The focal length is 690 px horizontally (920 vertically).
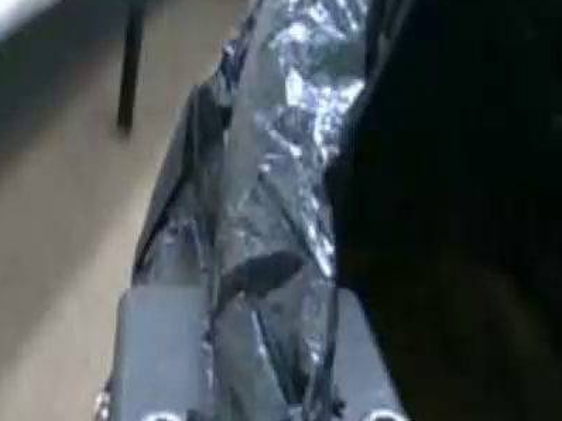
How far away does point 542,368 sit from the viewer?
229mm

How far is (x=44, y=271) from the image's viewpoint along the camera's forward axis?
828 millimetres

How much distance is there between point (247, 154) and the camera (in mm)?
107

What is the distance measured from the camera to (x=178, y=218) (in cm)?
13.4

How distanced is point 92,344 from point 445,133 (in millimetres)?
634

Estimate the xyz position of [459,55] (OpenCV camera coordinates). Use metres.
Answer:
(0.044, -0.029, 0.188)

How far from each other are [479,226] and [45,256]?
726 mm

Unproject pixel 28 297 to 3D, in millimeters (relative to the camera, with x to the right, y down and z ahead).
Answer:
(-300, 77, 790)

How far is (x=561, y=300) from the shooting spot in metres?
0.225

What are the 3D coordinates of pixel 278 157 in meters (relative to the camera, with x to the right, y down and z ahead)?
(-0.001, -0.006, 0.106)

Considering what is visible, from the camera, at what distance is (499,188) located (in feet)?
0.701

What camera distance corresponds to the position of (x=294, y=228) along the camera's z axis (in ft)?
0.332

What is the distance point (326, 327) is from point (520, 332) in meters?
0.147

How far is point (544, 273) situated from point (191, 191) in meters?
0.131

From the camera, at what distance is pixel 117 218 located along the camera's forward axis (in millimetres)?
938

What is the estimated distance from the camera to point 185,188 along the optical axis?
13.7 centimetres

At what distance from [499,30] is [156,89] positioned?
107.2 cm
